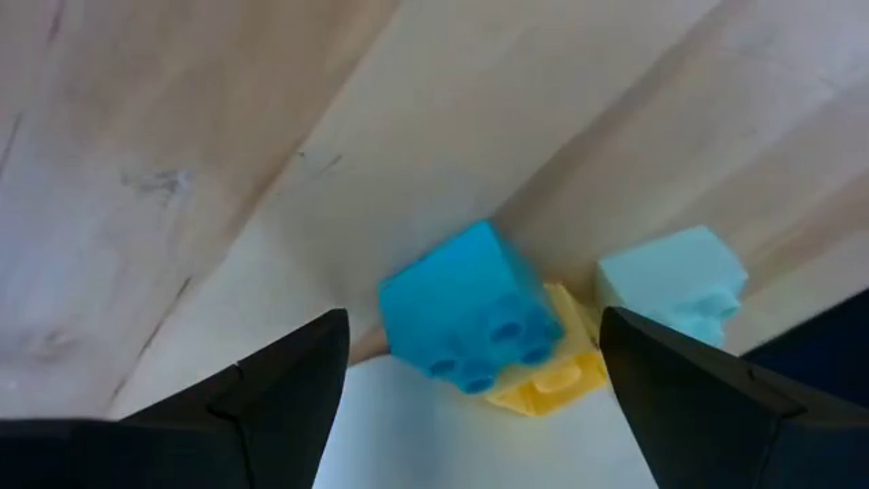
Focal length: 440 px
To switch this shot from landscape to portrait, suppose you rotate it a quarter turn to the left, counterclockwise. Would the blue brick at column 467, row 323 then sit below or above the pale teal brick at column 675, row 284? Answer: below
Which way could the blue brick at column 467, row 323 slide in the image and risk hitting the pale teal brick at column 675, row 284, right or left? Answer: right
